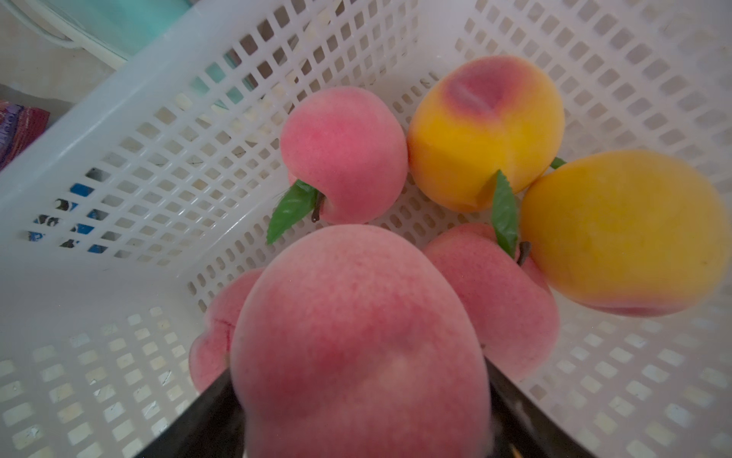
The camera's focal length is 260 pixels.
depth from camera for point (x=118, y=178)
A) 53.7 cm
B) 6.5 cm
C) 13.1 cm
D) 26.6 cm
C
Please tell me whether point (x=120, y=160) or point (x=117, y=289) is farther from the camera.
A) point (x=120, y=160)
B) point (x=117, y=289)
B
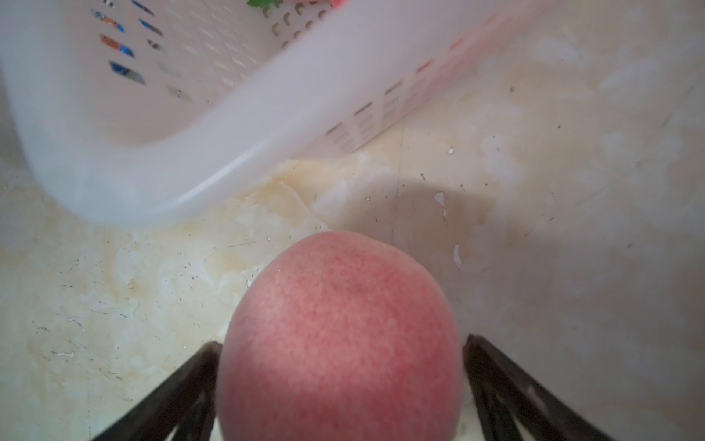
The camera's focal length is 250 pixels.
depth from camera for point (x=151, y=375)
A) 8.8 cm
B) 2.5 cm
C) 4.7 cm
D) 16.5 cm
D
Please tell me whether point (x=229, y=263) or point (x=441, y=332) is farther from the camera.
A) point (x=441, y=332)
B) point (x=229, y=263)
B
